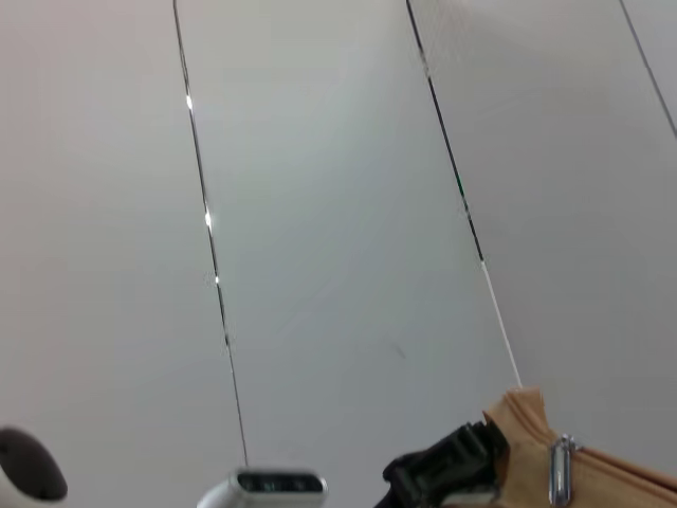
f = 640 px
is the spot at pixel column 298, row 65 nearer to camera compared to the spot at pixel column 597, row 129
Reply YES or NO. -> NO
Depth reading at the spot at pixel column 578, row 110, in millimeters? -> 821 mm
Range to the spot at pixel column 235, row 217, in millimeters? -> 909 mm
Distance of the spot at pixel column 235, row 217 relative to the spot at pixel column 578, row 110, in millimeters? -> 478 mm
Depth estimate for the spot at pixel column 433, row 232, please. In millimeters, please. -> 973 mm
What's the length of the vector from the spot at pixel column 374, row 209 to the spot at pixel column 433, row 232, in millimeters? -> 96 mm
